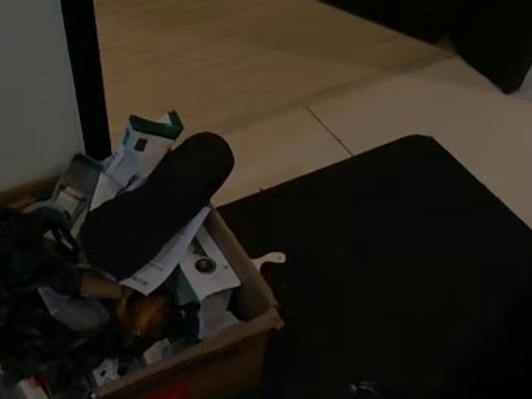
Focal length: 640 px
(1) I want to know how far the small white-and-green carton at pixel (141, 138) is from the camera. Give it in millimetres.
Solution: The depth is 696 millimetres.
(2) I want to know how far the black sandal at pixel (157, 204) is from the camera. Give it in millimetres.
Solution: The depth is 707 millimetres.
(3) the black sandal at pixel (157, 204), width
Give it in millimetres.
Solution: Just about 70 millimetres.
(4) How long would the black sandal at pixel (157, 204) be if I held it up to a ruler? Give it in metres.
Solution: About 0.203 metres.
